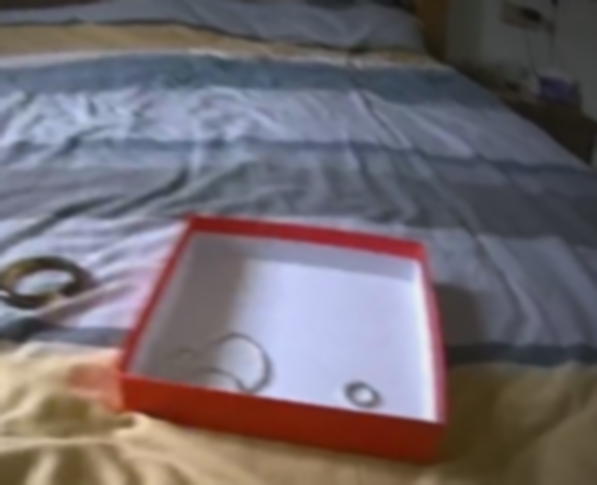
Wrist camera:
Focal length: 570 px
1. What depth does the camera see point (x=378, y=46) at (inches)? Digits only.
63.6
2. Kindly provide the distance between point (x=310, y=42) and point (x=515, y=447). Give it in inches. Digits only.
56.3
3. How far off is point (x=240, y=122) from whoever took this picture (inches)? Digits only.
34.5
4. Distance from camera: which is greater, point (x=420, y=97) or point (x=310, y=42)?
point (x=310, y=42)
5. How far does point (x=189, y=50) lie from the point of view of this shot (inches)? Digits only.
55.4
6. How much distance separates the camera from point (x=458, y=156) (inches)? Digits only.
32.7
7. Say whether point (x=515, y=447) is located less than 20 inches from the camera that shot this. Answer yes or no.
Yes
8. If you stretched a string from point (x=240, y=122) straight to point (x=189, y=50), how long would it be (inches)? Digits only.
25.2
